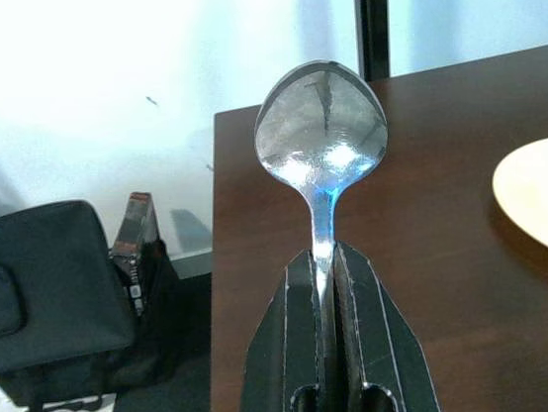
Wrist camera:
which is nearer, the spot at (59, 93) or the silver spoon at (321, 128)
The silver spoon at (321, 128).
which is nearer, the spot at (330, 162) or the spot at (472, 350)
The spot at (330, 162).
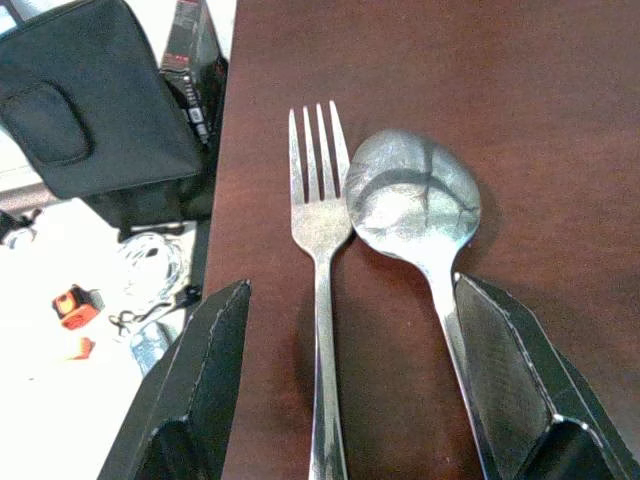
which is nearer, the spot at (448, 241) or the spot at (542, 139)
The spot at (448, 241).
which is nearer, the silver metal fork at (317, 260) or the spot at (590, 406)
The spot at (590, 406).
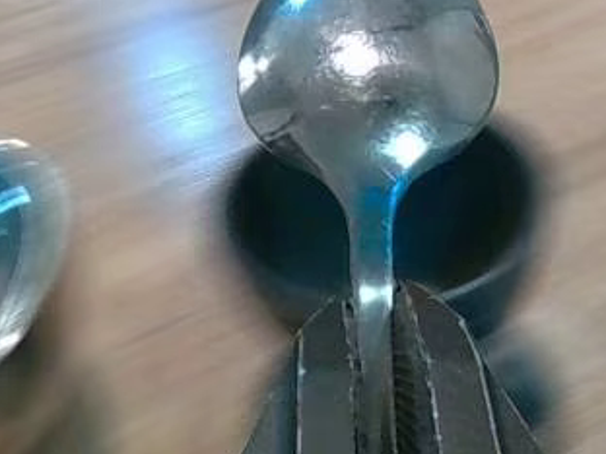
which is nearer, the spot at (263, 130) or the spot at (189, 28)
The spot at (263, 130).
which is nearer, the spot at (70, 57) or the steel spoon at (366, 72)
The steel spoon at (366, 72).
